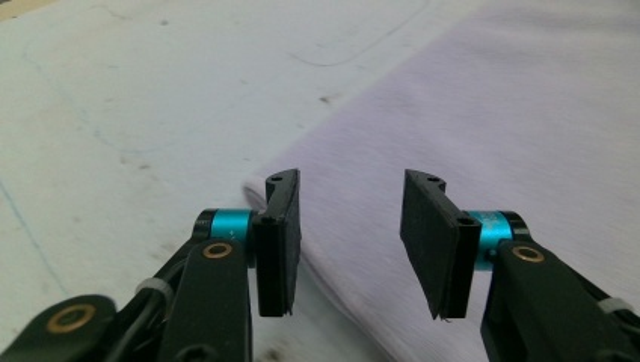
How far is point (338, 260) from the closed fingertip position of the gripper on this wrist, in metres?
0.050

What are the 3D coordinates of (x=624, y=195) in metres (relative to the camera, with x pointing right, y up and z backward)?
(0.162, -0.008, -0.173)

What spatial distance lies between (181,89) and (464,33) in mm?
212

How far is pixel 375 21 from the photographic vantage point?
0.849 feet

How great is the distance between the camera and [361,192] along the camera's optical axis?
0.174 m

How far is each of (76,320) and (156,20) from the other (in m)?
0.274

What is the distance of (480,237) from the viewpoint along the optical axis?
78 mm

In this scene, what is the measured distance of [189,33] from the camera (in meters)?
0.251

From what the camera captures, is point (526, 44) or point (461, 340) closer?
point (461, 340)

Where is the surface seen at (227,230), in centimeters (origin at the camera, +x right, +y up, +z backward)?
(-2.3, -1.2, -8.1)

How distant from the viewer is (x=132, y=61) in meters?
0.233

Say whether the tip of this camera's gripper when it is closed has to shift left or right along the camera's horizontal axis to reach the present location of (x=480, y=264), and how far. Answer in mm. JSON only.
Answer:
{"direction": "right", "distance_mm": 29}

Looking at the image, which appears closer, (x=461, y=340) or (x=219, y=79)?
(x=461, y=340)

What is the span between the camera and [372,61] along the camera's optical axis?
0.232m

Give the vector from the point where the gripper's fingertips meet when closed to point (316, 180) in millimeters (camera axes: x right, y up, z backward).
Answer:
(-12, 8, -64)

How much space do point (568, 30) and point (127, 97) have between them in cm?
32.8

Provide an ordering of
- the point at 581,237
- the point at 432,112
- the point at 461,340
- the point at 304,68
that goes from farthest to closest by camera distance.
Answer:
the point at 304,68, the point at 432,112, the point at 581,237, the point at 461,340

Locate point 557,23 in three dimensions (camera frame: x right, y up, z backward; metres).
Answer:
(0.189, 0.126, -0.259)

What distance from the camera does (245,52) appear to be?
0.778 feet

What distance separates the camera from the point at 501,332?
0.223 ft

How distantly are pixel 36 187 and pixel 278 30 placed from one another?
0.186m

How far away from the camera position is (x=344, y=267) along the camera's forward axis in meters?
0.152

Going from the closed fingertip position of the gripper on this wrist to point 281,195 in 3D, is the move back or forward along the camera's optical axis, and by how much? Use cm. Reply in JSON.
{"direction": "back", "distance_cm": 2.6}

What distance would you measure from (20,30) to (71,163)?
159 mm

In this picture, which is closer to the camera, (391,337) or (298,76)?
(391,337)

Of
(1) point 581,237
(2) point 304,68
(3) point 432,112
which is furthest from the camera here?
(2) point 304,68

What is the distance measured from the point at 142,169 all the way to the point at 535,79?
10.13 inches
